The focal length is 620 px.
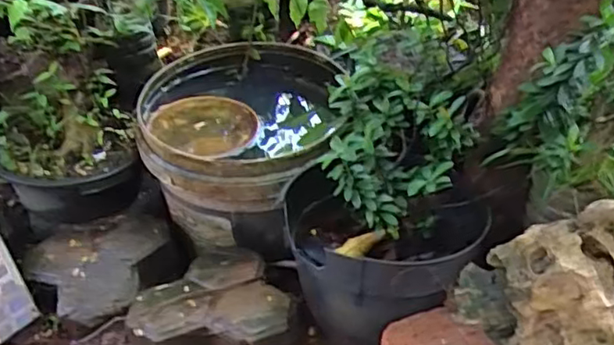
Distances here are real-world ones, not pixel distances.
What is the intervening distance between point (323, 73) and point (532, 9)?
401 mm

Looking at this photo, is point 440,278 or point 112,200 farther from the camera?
point 112,200

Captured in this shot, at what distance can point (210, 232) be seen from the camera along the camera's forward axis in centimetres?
84.0

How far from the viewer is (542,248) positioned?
51.4 centimetres

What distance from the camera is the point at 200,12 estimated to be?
1.141 metres

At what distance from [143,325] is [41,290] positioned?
0.173m

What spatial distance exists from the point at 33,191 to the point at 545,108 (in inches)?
25.54

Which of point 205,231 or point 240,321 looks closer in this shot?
point 240,321

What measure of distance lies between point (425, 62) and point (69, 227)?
1.764 feet

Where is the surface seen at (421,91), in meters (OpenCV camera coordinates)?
(0.131, -0.092, 0.710)

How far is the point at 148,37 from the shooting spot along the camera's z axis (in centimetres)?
89.0

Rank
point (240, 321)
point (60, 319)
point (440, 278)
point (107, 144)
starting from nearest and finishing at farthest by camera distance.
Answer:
point (440, 278) < point (240, 321) < point (60, 319) < point (107, 144)

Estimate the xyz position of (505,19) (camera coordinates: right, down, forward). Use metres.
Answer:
(0.203, -0.156, 0.637)

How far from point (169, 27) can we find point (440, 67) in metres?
0.667

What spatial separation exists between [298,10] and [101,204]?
40.5 centimetres

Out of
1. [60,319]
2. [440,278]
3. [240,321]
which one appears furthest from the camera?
[60,319]

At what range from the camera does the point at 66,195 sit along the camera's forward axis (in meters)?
0.832

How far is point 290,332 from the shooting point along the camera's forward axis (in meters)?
0.703

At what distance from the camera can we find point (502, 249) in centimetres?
54.1

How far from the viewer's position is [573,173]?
612 millimetres

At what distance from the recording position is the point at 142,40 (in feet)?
2.927

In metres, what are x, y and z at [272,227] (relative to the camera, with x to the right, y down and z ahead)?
(-0.046, 0.073, 0.822)

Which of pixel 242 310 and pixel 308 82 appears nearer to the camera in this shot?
pixel 242 310
